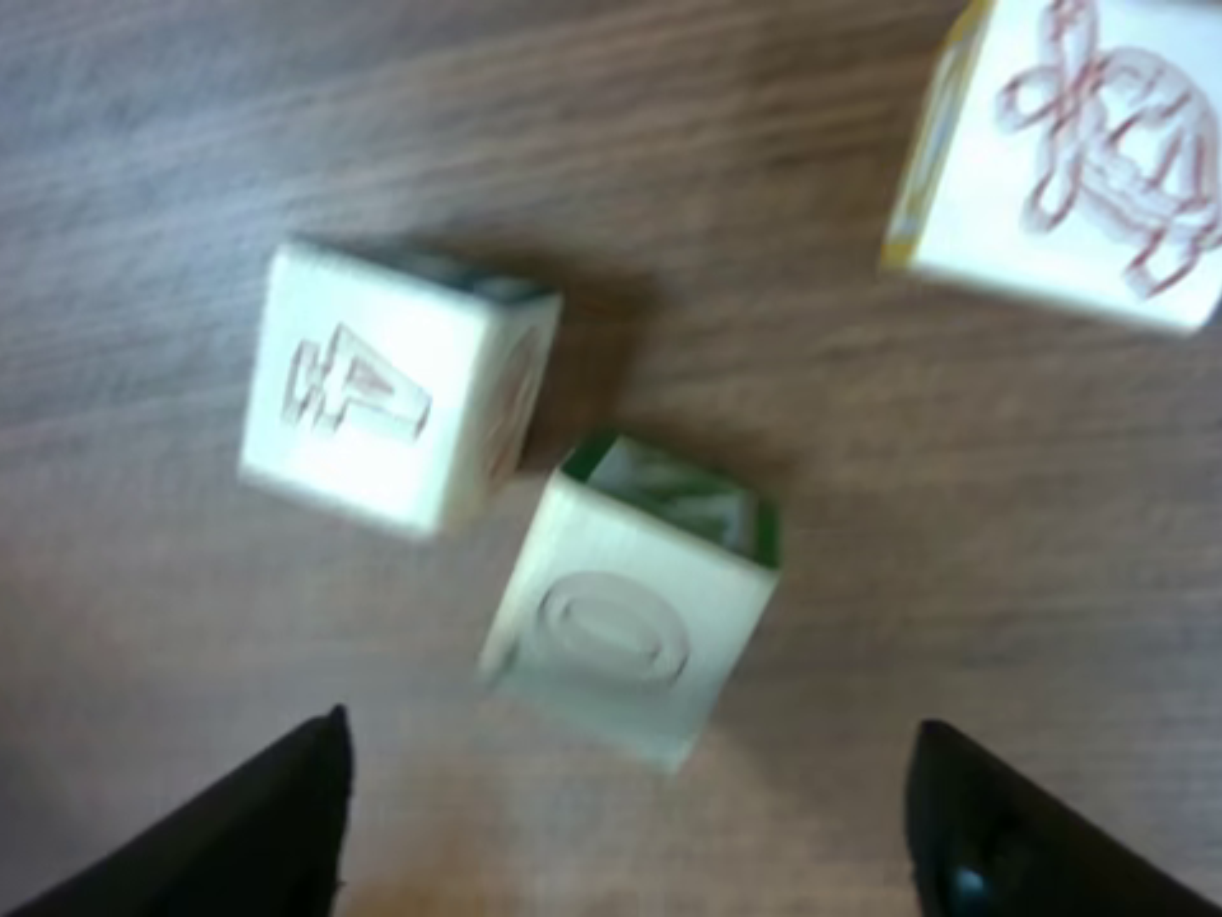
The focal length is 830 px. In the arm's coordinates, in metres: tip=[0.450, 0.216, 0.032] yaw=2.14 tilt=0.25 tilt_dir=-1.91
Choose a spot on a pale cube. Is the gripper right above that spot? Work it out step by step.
Pale cube: at (1113, 110)
Spot straight below the gripper: (638, 717)
Error right in the image ≈ 0.046 m
Error up in the image ≈ 0.070 m
Image right, in the arm's axes = (cos(yaw), sin(yaw)) = (cos(2.14), sin(2.14)) = (-0.539, 0.842)
Image up, in the arm's axes = (-sin(yaw), cos(yaw)) = (-0.842, -0.539)
Move = error right × image right + error up × image up = 0.046 × (-0.539, 0.842) + 0.070 × (-0.842, -0.539) = (-0.084, 0.001) m
Target = tip + move = (0.450, 0.216) + (-0.084, 0.001) = (0.366, 0.217) m
Distance to move = √((-0.084)² + 0.001²) = 0.084 m
Lined up (within 0.02 m)? 0.084 ≥ 0.02, so no
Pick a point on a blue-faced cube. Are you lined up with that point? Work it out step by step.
Blue-faced cube: at (408, 334)
Spot straight below the gripper: (638, 717)
Error right in the image ≈ -0.027 m
Error up in the image ≈ 0.047 m
Image right, in the arm's axes = (cos(yaw), sin(yaw)) = (cos(2.14), sin(2.14)) = (-0.539, 0.842)
Image up, in the arm's axes = (-sin(yaw), cos(yaw)) = (-0.842, -0.539)
Move = error right × image right + error up × image up = -0.027 × (-0.539, 0.842) + 0.047 × (-0.842, -0.539) = (-0.025, -0.048) m
Target = tip + move = (0.450, 0.216) + (-0.025, -0.048) = (0.425, 0.168) m
Distance to move = √((-0.025)² + (-0.048)²) = 0.054 m
Lined up (within 0.02 m)? 0.054 ≥ 0.02, so no
